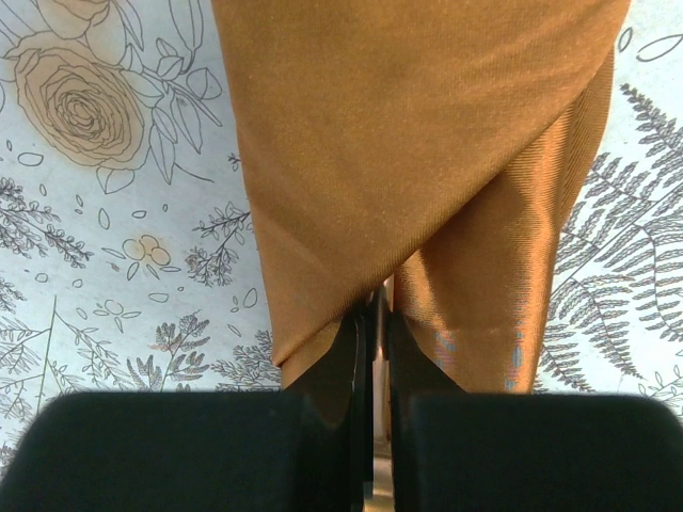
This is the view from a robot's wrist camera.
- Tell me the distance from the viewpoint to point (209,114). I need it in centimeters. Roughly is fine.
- The z-distance from the camera to point (209,114) is 14 centimeters.
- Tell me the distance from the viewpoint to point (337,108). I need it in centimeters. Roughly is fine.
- The z-distance from the camera to point (337,108) is 11 centimeters.
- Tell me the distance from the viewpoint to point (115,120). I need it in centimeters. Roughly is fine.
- The z-distance from the camera to point (115,120) is 14 centimeters.
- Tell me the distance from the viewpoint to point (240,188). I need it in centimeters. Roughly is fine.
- The z-distance from the camera to point (240,188) is 15 centimeters.
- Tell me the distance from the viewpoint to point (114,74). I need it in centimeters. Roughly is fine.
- The z-distance from the camera to point (114,74) is 13 centimeters.
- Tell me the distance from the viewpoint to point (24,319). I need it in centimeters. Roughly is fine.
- The z-distance from the camera to point (24,319) is 21 centimeters.
